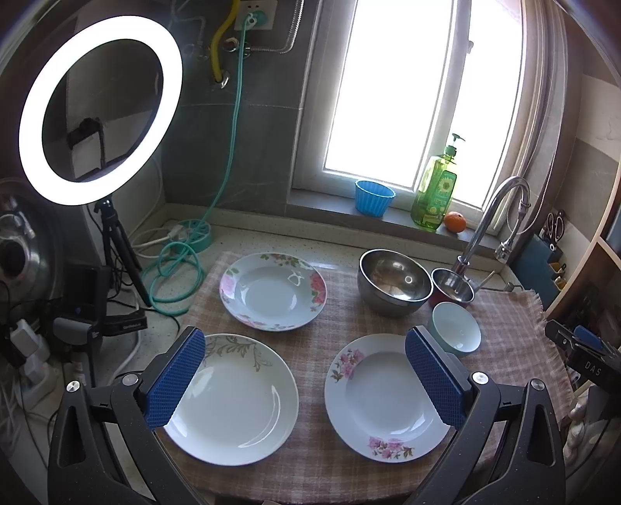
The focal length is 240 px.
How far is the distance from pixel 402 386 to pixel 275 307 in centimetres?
24.2

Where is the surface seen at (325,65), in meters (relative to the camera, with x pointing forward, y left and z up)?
(0.464, -0.049, 0.494)

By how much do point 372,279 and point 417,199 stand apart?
1.119 feet

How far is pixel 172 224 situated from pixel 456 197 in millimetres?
948

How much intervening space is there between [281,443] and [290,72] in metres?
0.633

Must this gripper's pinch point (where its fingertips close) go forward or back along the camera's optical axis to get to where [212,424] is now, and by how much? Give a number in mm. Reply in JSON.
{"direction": "forward", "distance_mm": 96}

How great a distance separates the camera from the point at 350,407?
261mm

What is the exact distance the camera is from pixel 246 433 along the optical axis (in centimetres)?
22.6

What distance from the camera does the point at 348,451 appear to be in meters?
0.224

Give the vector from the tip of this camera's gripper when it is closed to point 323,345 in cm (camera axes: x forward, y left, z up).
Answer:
(22.0, -2.7, -10.1)

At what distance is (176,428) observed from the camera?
0.645ft

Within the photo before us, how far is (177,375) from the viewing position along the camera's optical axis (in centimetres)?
7.7

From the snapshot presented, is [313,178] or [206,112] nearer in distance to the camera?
[206,112]

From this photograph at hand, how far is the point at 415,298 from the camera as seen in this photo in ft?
1.322

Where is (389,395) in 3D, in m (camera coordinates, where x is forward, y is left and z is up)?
(0.286, -0.118, -0.196)

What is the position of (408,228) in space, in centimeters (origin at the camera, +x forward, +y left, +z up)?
(61.3, -28.0, 8.0)

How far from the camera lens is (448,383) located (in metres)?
0.067

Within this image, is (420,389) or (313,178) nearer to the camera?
(420,389)

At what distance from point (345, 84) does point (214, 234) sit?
0.543 meters

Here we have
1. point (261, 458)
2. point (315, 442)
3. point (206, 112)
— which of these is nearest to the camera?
point (261, 458)

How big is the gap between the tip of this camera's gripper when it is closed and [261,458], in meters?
0.197

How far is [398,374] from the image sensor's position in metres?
0.314

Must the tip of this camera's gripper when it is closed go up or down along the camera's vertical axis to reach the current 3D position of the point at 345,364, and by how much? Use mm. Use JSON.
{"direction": "down", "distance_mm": 114}

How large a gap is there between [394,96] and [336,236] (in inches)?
17.45

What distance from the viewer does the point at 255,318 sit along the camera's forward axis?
0.355 metres

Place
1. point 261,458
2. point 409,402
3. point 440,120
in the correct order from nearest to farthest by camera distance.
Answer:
1. point 261,458
2. point 409,402
3. point 440,120

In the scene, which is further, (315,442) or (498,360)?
(498,360)
